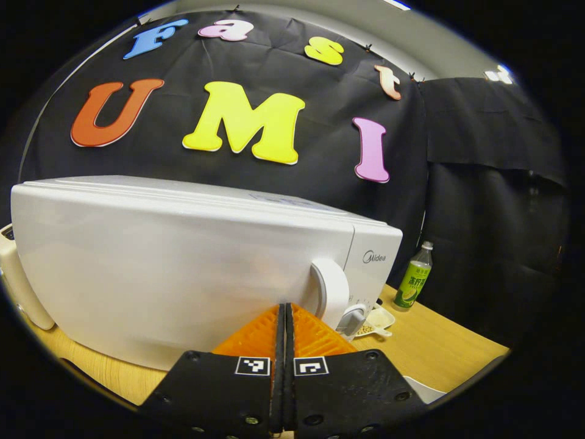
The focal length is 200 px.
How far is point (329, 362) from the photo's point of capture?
6.2 centimetres

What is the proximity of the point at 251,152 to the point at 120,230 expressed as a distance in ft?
1.72

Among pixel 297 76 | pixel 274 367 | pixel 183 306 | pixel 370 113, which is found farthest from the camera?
pixel 370 113

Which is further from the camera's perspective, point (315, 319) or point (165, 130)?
point (165, 130)

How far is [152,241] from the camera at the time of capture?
9.6 centimetres

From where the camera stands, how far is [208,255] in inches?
4.41

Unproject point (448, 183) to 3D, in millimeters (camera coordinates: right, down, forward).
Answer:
(800, -212, 743)

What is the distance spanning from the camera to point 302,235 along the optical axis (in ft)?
0.44

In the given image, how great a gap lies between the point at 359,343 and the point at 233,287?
12.10 inches

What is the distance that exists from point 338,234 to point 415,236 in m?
0.97

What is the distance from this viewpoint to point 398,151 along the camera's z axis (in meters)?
0.76

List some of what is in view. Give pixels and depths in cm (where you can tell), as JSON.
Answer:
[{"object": "white microwave", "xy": [191, 269], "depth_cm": 10.9}, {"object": "cream-white appliance", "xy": [17, 280]}]

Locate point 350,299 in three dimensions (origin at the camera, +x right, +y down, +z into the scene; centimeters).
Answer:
(5.9, 9.0, 17.4)

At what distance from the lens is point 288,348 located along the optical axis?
0.264 ft

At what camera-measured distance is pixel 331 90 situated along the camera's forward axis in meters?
0.61

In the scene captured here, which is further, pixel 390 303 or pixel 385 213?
pixel 385 213

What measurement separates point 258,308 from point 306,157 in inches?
22.86

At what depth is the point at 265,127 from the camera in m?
0.55
